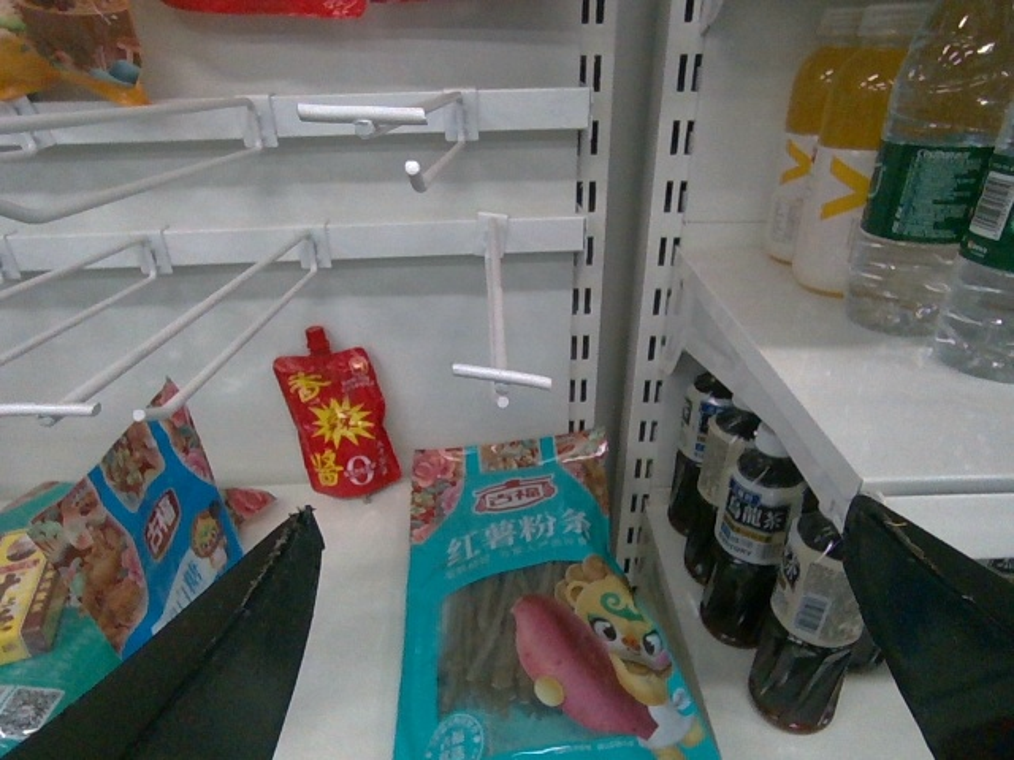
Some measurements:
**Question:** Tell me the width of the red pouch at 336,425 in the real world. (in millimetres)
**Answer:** 89mm

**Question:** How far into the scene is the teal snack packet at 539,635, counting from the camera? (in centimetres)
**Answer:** 43.7cm

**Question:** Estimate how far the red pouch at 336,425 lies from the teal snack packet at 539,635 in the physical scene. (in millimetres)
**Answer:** 295mm

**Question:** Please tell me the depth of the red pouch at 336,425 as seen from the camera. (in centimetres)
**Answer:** 61.5cm

